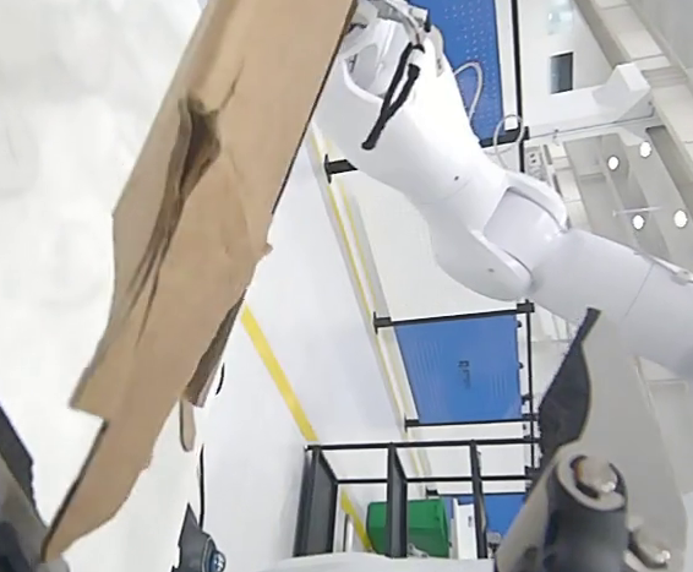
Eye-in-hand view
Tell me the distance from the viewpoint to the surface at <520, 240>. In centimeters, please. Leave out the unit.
54.1

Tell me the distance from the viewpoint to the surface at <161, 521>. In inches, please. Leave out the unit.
16.5

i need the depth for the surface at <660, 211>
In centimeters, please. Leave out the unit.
558.4

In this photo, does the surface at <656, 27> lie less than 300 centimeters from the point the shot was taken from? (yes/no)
No

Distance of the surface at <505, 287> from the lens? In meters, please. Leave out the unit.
0.559

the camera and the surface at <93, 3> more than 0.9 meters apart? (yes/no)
No

